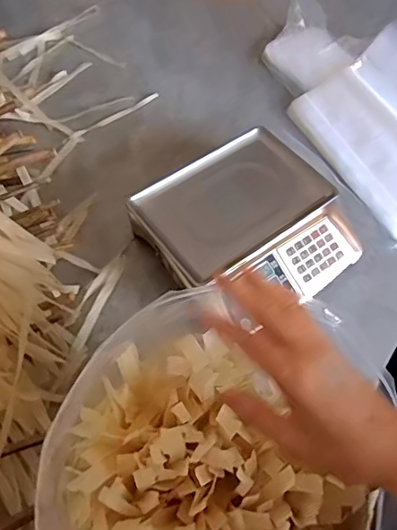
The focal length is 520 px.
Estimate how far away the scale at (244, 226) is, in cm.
98.4
